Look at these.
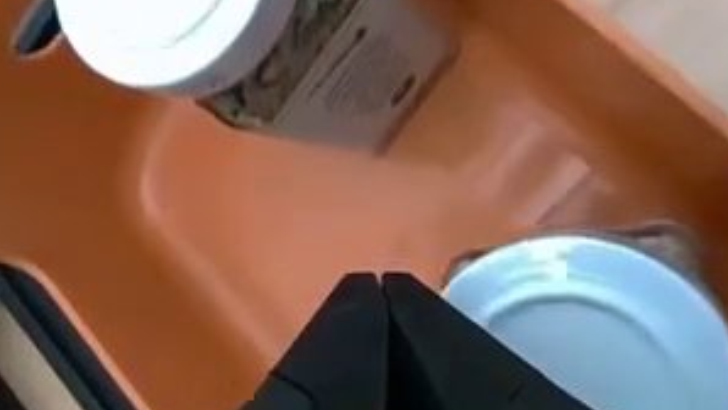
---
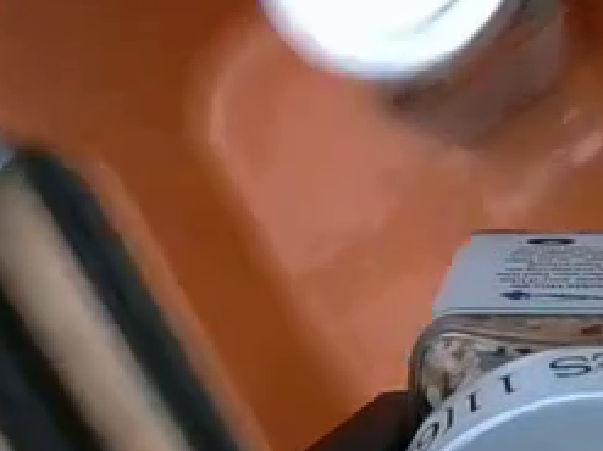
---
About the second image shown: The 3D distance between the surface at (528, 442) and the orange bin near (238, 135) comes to 208 mm.
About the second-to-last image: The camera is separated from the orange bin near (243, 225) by 244 mm.
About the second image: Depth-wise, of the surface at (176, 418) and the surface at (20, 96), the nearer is the surface at (20, 96).
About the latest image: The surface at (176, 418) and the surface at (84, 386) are 46 mm apart.
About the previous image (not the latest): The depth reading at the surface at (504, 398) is 71 mm.
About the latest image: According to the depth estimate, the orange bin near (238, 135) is 261 mm from the camera.
